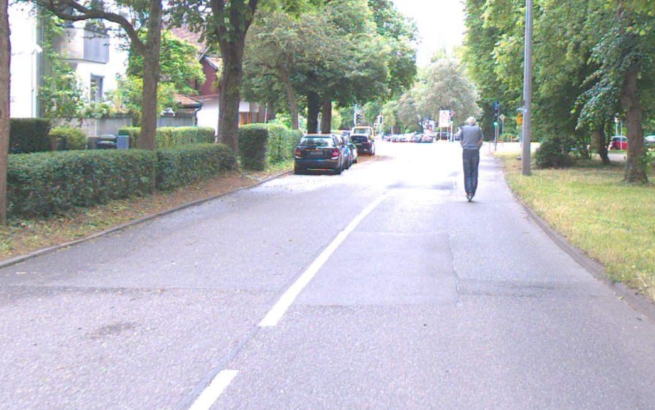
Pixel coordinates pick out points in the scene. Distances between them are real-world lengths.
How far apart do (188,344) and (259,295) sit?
2220 mm

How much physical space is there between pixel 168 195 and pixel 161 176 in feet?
2.02

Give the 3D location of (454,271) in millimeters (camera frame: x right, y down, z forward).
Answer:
(1460, 731, 11635)

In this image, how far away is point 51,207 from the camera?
16.1 m

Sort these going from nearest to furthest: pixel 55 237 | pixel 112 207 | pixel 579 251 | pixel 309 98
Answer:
1. pixel 579 251
2. pixel 55 237
3. pixel 112 207
4. pixel 309 98

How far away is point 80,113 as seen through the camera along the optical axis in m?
35.3

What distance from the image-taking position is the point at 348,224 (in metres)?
17.2

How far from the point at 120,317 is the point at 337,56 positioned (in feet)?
137

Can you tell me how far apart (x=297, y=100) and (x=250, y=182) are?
26249 mm

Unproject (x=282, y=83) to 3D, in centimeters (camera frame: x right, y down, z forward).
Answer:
(-225, -584, 5162)

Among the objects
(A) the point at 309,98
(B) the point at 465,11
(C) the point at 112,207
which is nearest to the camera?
(C) the point at 112,207

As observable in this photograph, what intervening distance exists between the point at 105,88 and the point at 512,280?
112ft

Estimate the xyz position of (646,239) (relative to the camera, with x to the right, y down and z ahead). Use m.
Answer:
(4.41, 0.47, 13.76)

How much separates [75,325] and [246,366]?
205 centimetres

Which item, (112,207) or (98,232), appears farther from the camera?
(112,207)

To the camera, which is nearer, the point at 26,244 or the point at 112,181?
the point at 26,244

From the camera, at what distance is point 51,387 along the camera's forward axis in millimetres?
6430

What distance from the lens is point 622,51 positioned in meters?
28.7

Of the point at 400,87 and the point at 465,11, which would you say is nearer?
the point at 465,11

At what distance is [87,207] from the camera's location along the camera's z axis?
17.7 m

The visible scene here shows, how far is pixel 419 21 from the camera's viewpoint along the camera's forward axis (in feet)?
225

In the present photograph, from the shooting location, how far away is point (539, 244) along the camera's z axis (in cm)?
1458

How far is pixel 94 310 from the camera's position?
30.0 feet
